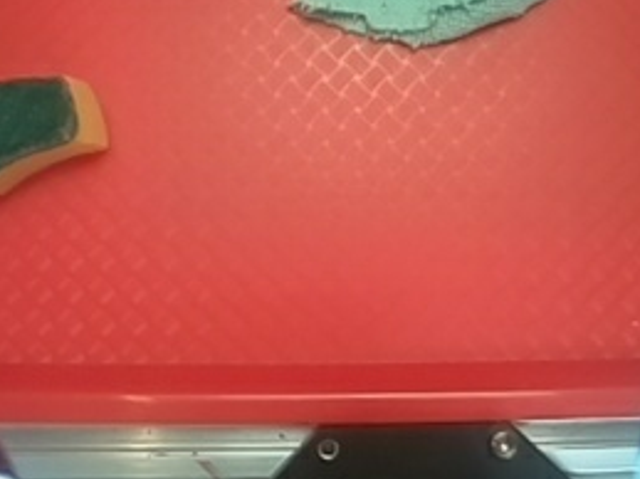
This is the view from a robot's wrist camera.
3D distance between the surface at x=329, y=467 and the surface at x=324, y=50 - 15 centimeters
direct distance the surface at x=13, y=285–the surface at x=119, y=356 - 5 centimeters
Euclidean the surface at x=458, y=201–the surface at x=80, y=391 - 15 centimeters
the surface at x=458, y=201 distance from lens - 29 centimeters
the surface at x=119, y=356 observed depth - 30 centimeters
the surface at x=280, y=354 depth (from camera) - 29 centimeters
